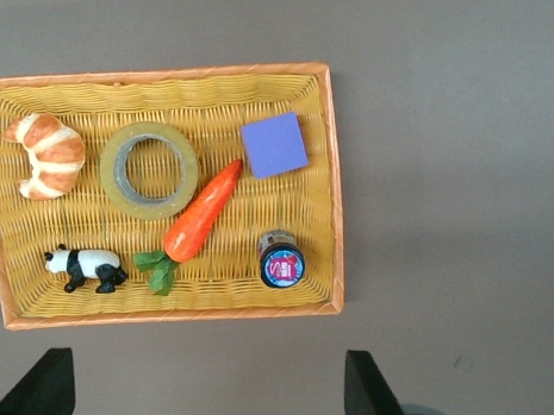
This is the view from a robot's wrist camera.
Relative to the basket seen at 206,102, is the gripper on the right or the left in this photo?
Answer: Right
Horizontally, is the gripper to the left or right of the croissant in the frame?
Answer: Right
The spot occupied by the tape seen at 137,205 is where the croissant seen at 53,145 needs to end up; what move in the camera's left/right, up/down and forward/back directions gets it there?
Answer: 0.092 m to the right / 0.066 m down / 0.011 m forward
As seen in the frame, should the basket seen at 206,102 be carried up or down to reach the tape?
Answer: Down
